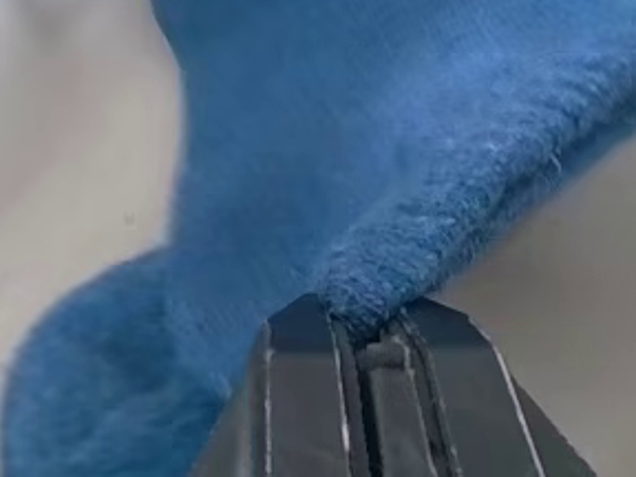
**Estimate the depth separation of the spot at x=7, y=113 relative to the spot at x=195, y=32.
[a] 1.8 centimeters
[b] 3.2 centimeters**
b

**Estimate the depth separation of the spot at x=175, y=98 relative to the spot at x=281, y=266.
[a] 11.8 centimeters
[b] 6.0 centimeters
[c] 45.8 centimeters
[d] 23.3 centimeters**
b

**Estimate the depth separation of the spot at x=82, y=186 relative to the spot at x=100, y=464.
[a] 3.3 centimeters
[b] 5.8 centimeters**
b

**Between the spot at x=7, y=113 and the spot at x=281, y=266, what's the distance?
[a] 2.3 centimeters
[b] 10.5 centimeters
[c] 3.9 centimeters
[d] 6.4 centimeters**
b

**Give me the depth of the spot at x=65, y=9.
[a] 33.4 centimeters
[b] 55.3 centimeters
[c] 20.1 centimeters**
c

